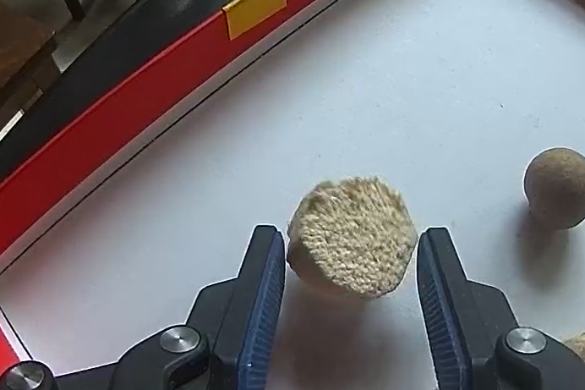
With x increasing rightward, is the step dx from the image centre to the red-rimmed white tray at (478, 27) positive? yes
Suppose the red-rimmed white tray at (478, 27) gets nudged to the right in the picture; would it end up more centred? no
